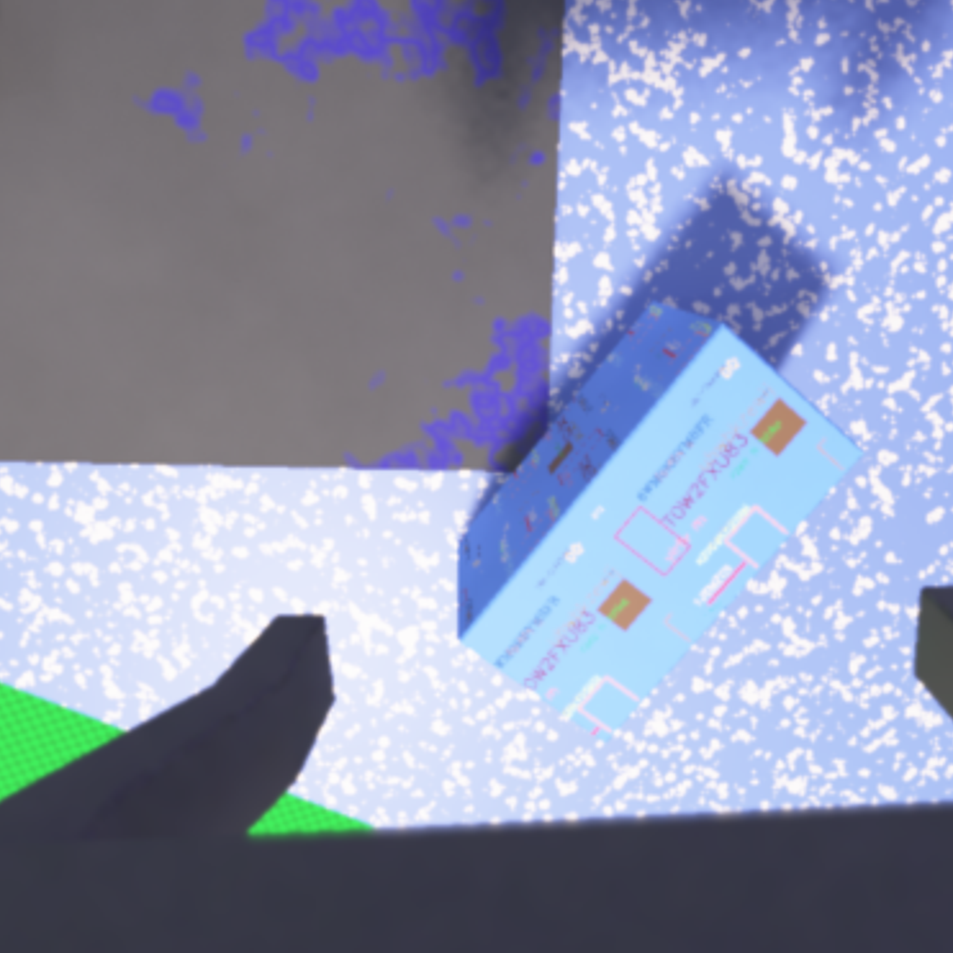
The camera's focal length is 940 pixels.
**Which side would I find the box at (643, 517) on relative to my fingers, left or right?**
From what I can see, right.

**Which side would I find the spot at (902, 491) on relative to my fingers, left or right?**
From what I can see, right.

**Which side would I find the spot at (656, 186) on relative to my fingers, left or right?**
From what I can see, right.

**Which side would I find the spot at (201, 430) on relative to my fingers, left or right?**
From what I can see, left.

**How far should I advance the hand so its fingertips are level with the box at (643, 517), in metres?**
0.109 metres from the fingertips.

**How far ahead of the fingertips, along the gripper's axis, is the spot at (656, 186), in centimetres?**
Estimated 20.6 centimetres.

